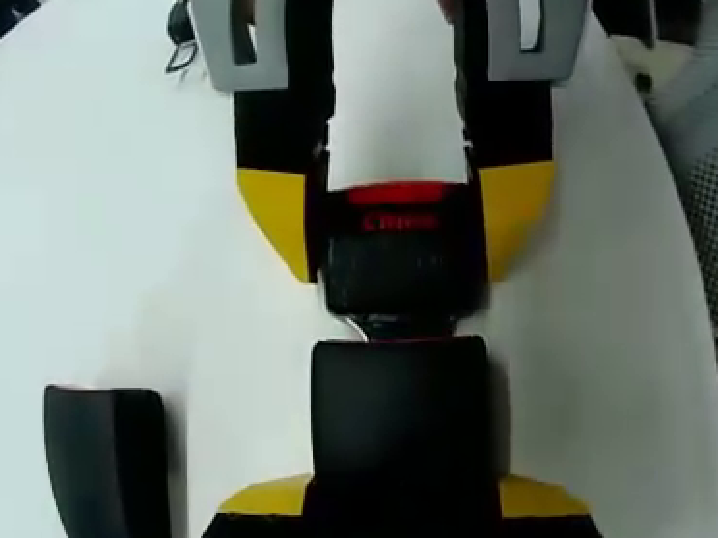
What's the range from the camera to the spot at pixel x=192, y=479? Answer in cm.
I'd estimate 12.8 cm.
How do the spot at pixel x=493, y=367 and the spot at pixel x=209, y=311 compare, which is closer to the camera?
The spot at pixel x=493, y=367 is the nearer one.
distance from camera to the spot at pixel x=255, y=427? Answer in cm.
I'd say 13.2 cm.
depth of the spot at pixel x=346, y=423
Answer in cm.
Estimated at 10.2 cm.
